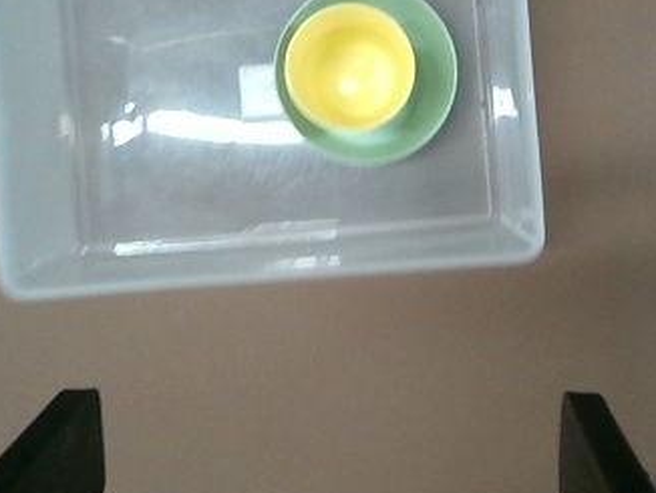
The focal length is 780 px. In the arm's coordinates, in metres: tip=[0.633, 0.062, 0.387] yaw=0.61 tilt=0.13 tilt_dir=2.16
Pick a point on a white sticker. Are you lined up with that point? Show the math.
White sticker: pixel (260, 101)
Where the gripper would land: (363, 271)
Gap right in the image: about -0.073 m
Gap up in the image: about 0.111 m
Image right, in the arm's axes = (cos(yaw), sin(yaw)) = (cos(0.61), sin(0.61)) = (0.820, 0.573)
Image up, in the arm's axes = (-sin(yaw), cos(yaw)) = (-0.573, 0.820)
Move = gap right * image right + gap up * image up = -0.073 * (0.820, 0.573) + 0.111 * (-0.573, 0.820) = (-0.123, 0.049) m
New position = tip + move = (0.633, 0.062) + (-0.123, 0.049) = (0.510, 0.111) m
Length of the move = sqrt((-0.123)^2 + 0.049^2) = 0.132 m
Lined up (within 0.02 m)? 0.132 >= 0.02, so no
